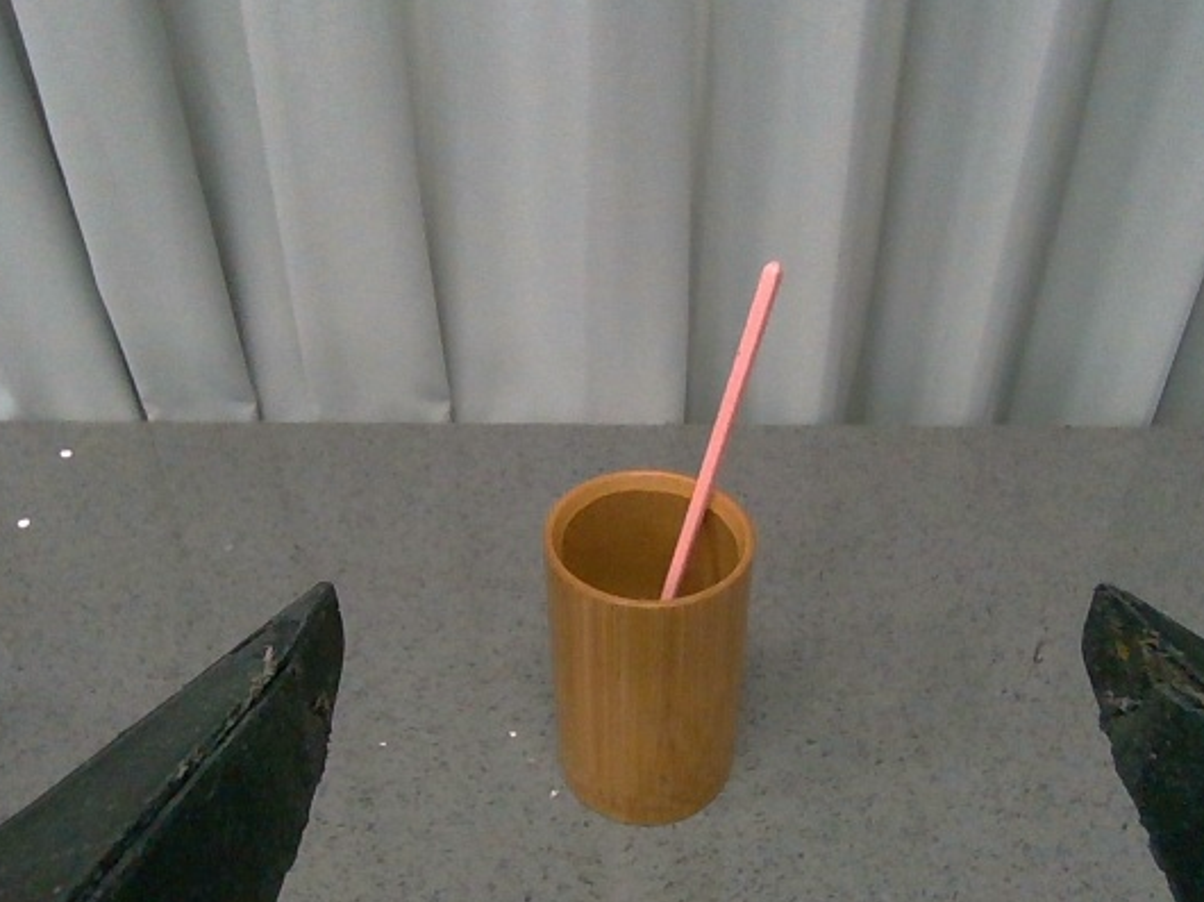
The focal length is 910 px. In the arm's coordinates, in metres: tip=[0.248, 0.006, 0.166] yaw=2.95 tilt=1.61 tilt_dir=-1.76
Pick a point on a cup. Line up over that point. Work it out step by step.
Cup: pixel (648, 666)
Where the gripper would land: below the image
Gap right in the image ≈ -0.004 m
Gap up in the image ≈ 0.173 m
Image right, in the arm's axes = (cos(yaw), sin(yaw)) = (cos(2.95), sin(2.95)) = (-0.982, 0.190)
Image up, in the arm's axes = (-sin(yaw), cos(yaw)) = (-0.190, -0.982)
Move = gap right · image right + gap up · image up = -0.004 · (-0.982, 0.190) + 0.173 · (-0.190, -0.982) = (-0.029, -0.171) m
Goal = tip + move = (0.248, 0.006) + (-0.029, -0.171) = (0.219, -0.165) m
Length of the move = √((-0.029)² + (-0.171)²) = 0.173 m
Already lined up (within 0.02 m)? 0.173 ≥ 0.02, so no
